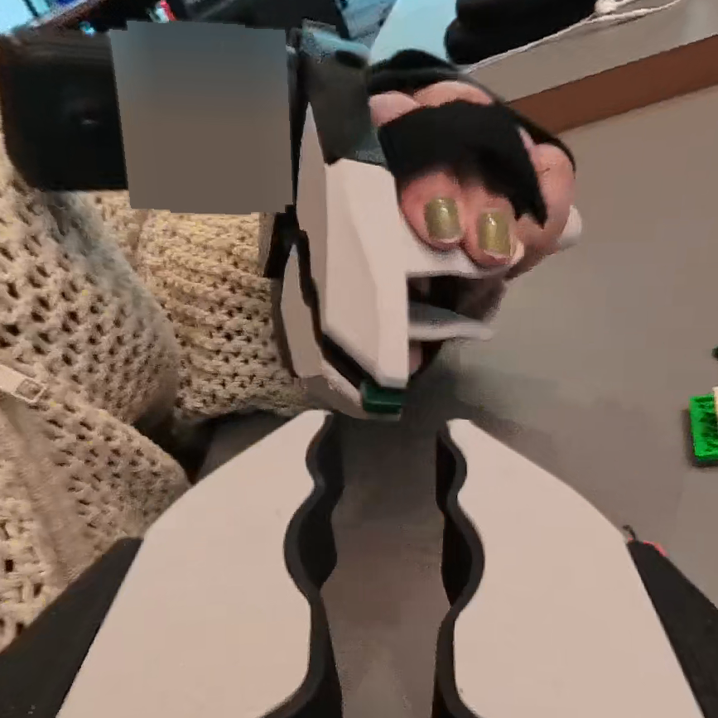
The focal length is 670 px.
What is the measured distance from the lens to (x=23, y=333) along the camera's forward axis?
245mm

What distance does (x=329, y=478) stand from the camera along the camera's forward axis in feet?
0.405

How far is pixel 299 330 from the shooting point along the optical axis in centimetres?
19.3

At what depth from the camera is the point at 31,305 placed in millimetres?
237

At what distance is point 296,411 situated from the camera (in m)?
0.362

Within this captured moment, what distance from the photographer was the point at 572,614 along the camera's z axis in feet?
0.252

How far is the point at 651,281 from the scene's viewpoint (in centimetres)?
33.3

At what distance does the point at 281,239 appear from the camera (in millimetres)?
225
